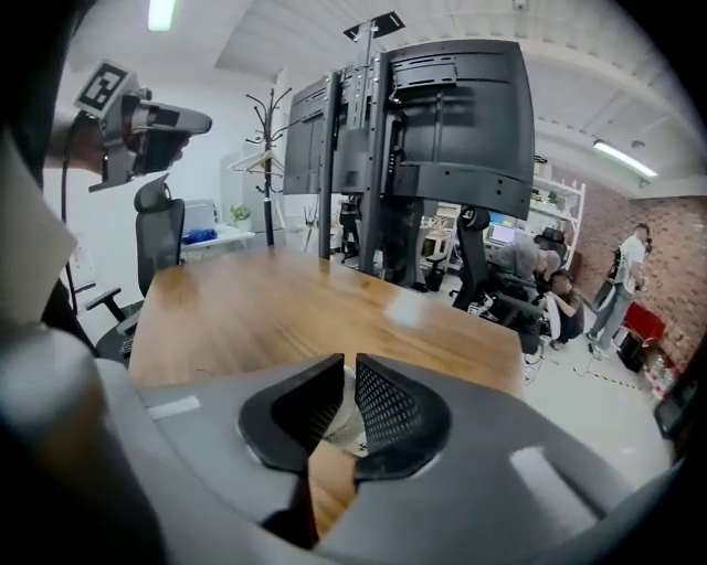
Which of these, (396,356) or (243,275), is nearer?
(396,356)

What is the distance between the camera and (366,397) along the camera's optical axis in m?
0.090

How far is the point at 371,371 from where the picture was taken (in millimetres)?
88

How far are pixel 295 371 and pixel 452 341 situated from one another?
291 mm

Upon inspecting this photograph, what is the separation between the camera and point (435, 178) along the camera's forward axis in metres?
0.412

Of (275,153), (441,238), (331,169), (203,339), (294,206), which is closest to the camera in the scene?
(203,339)

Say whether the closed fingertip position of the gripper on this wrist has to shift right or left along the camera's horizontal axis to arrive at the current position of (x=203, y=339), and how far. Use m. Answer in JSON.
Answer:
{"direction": "left", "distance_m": 0.252}

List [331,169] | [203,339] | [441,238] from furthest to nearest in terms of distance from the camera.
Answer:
[441,238] → [331,169] → [203,339]

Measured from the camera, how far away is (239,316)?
0.291 metres

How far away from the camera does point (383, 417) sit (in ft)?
0.242

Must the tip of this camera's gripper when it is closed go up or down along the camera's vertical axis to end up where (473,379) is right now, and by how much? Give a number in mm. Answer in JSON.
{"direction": "down", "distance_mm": 96}

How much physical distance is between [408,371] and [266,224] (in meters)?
1.173

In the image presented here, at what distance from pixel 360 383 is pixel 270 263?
0.583m

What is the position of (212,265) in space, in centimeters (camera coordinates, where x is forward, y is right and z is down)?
(52.5, -54.0, -5.0)

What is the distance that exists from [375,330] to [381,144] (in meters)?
0.493

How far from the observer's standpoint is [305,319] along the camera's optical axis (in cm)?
30.7

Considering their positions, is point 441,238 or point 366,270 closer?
point 366,270

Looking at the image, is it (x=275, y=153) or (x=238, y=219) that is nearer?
(x=275, y=153)

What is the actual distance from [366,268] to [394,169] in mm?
354

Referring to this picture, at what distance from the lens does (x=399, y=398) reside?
67 mm

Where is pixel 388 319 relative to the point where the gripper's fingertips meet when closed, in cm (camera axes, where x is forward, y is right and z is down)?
(21.8, 7.7, 3.0)

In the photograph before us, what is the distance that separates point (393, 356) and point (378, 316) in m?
0.105

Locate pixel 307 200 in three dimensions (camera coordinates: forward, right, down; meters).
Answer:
(2.050, -0.609, -1.039)

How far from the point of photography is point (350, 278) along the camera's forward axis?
0.495 meters

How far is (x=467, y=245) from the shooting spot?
31.51 inches

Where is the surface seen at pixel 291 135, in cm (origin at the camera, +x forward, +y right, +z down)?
(76.2, -36.6, -84.0)

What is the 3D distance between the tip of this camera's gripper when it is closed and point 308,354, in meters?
0.151
